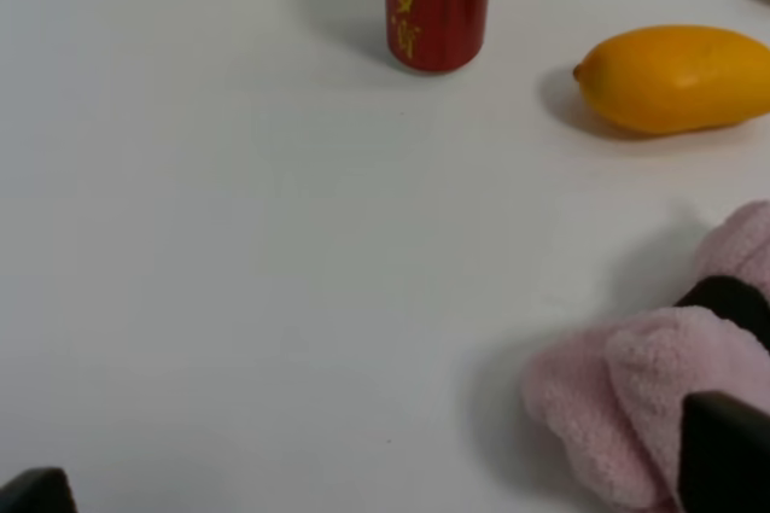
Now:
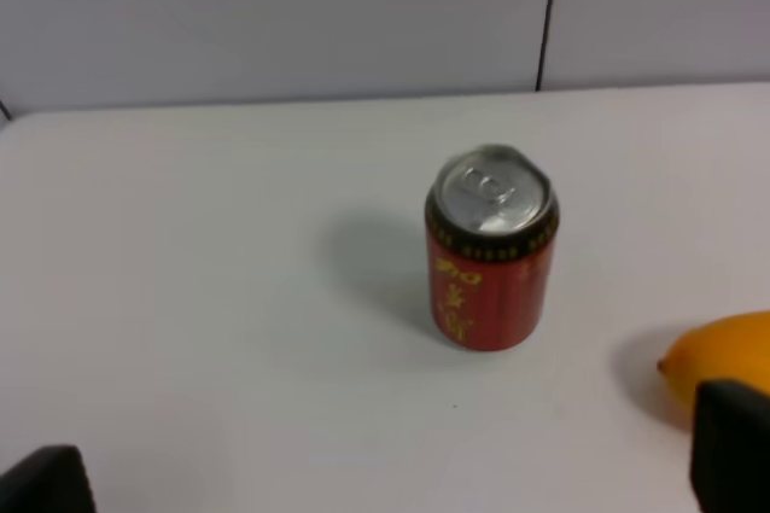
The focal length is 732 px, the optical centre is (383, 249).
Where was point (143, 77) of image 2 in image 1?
out of view
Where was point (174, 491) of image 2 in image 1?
[204, 143]
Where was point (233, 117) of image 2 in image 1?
out of view
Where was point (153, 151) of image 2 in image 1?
out of view
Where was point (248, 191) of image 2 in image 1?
out of view
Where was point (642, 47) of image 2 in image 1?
out of view
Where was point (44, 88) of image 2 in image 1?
out of view
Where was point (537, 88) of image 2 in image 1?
out of view
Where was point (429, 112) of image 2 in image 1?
out of view
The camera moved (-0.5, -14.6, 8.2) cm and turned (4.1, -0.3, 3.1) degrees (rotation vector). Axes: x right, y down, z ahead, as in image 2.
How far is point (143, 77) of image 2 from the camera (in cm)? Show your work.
In image 1: out of view, so can't triangulate
Estimated depth ~ 56.7 cm
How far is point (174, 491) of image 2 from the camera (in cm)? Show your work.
In image 1: (204, 143)
Lens distortion: small
Without the rotation = (204, 143) rotated by (-4.1, 0.3, -3.1) degrees = (205, 206)
Shift in y = 206 - 491 = -285 px
Pixels from centre = 206 - 249 = -43 px
Depth = (focal length * move down - pixels from centre * move ahead) / shift = (732 * (-14.6) - (-43) * 8.2) / (-285) = (-10687.2 - (-352.6)) / (-285) = -10334.6 / (-285) = 36.3 cm
